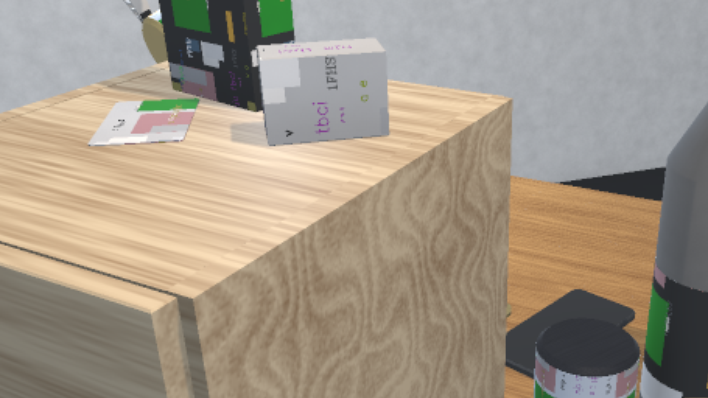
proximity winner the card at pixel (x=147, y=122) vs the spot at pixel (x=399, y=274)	spot at pixel (x=399, y=274)
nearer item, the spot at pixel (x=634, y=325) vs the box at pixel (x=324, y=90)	box at pixel (x=324, y=90)
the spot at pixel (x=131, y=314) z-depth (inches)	13.7
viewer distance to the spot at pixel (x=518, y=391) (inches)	29.0
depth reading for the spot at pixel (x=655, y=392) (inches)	24.8
